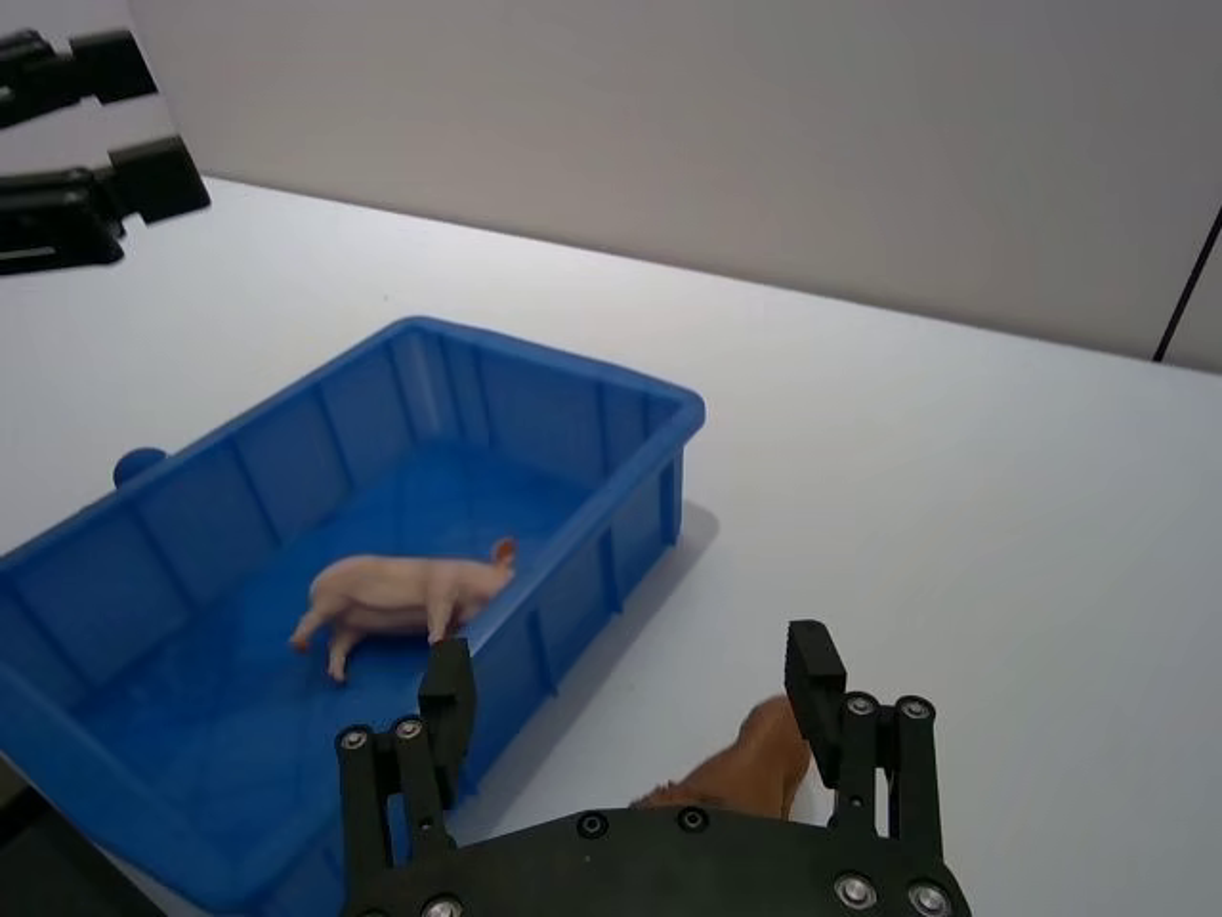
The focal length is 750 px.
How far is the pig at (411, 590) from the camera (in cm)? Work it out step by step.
Physical span ≈ 10.5 cm
Edges: (290, 644), (514, 546)
Span in pixels = sqrt((514 - 290)^2 + (644 - 546)^2) = 244 px
Distance = focal length * physical span / span in pixels = 750 * 10.5 / 244 = 32.3 cm
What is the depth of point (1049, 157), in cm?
42.8
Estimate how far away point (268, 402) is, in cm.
34.0
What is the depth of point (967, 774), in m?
0.263
